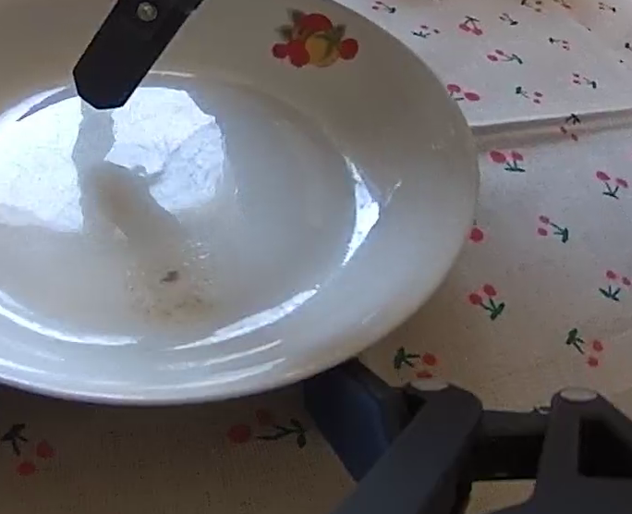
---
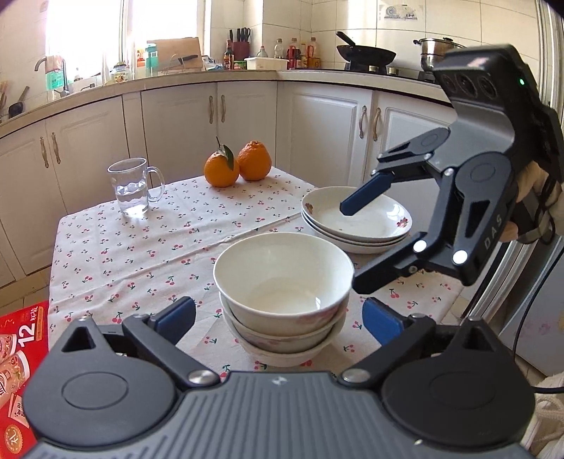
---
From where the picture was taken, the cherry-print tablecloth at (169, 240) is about 393 millimetres away.
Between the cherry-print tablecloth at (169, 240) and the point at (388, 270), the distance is 348 millimetres.
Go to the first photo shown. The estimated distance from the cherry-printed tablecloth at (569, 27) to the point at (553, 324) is 206 millimetres.
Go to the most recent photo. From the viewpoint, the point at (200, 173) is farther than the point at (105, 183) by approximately 301 millimetres.
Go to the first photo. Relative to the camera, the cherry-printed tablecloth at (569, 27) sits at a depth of 334 millimetres.
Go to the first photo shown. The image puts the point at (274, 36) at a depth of 220 millimetres.
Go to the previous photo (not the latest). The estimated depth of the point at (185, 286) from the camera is 168 millimetres.
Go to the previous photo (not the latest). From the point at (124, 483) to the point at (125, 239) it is 64 millimetres.
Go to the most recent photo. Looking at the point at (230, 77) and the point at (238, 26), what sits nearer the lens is the point at (230, 77).
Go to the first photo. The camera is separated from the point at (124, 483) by 143 millimetres.
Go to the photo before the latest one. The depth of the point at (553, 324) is 193 millimetres.
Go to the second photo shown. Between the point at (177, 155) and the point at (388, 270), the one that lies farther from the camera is the point at (177, 155).
